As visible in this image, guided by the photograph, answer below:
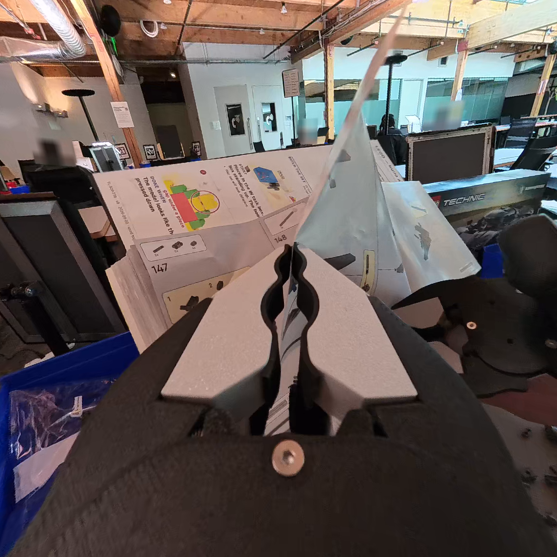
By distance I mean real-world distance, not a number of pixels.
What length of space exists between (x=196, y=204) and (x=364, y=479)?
0.283 metres

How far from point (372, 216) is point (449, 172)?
89.4cm

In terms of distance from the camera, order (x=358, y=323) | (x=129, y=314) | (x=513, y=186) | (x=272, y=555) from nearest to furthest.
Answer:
(x=272, y=555)
(x=358, y=323)
(x=129, y=314)
(x=513, y=186)

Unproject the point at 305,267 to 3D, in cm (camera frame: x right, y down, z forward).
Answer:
(1.2, -0.5, 11.1)

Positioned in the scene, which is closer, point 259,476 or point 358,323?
point 259,476

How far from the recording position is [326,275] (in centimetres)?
10.6

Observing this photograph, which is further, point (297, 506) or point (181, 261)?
point (181, 261)

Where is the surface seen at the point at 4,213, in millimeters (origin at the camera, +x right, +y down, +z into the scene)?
(-442, -108, 449)

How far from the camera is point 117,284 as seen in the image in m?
0.233

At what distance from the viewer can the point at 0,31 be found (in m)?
4.413

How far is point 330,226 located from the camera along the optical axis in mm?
153

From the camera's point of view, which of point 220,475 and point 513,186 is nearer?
point 220,475

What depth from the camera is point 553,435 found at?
13.51 inches

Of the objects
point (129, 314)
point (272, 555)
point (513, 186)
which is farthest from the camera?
point (513, 186)

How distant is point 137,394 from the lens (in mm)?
66

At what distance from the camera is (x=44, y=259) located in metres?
0.493

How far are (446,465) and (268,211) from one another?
0.291 m

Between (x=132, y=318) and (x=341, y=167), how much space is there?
0.656ft

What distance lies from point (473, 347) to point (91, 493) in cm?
21.8

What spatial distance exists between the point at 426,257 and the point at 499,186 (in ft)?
1.380

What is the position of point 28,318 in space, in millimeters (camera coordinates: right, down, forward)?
(-510, 78, 571)

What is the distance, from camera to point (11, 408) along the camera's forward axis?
1.309 ft

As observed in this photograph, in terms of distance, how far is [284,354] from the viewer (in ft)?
0.624
